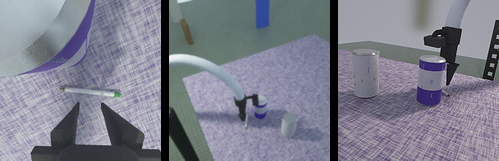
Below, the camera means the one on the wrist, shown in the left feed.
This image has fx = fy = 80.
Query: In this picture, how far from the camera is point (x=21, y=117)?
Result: 16.8 centimeters
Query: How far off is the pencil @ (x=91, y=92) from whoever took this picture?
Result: 14.1 centimeters
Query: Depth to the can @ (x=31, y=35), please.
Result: 2.0 centimeters
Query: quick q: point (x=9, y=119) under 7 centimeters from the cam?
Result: No
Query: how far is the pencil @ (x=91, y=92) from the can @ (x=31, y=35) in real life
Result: 12.8 centimeters
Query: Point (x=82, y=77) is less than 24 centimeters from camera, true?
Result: Yes
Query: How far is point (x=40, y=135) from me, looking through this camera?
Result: 17.4 centimeters
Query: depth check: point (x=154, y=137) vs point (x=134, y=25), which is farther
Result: Point (x=154, y=137)
